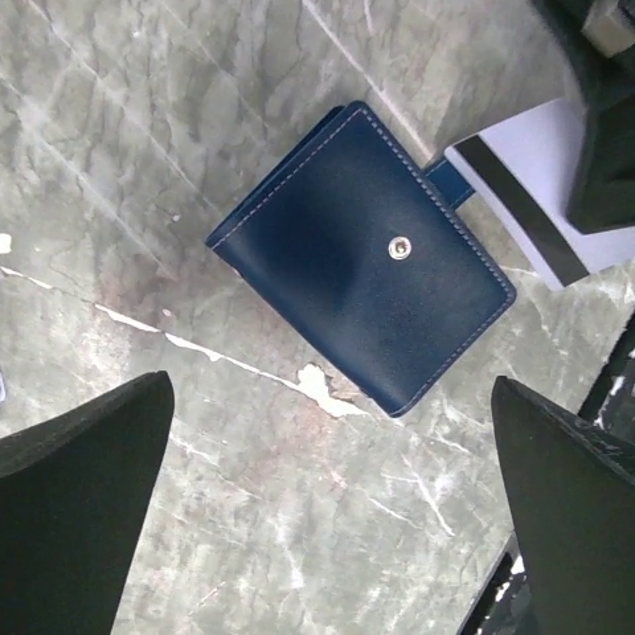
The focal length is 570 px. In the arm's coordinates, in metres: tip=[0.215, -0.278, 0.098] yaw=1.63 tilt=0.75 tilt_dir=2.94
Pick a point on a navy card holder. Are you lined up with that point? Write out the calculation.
Navy card holder: pixel (344, 238)
Going straight down, the gripper lands at: (292, 333)
Offset right in the picture ≈ 0.019 m
Offset up in the picture ≈ 0.037 m
Picture right, in the arm's axes = (cos(yaw), sin(yaw)) = (cos(1.63), sin(1.63)) = (-0.059, 0.998)
Picture up, in the arm's axes = (-sin(yaw), cos(yaw)) = (-0.998, -0.059)
Move = offset right * picture right + offset up * picture up = 0.019 * (-0.059, 0.998) + 0.037 * (-0.998, -0.059) = (-0.038, 0.017) m
New position = tip + move = (0.215, -0.278) + (-0.038, 0.017) = (0.177, -0.261) m
Distance to move = sqrt((-0.038)^2 + 0.017^2) = 0.042 m
Lined up (within 0.02 m)? 0.042 >= 0.02, so no
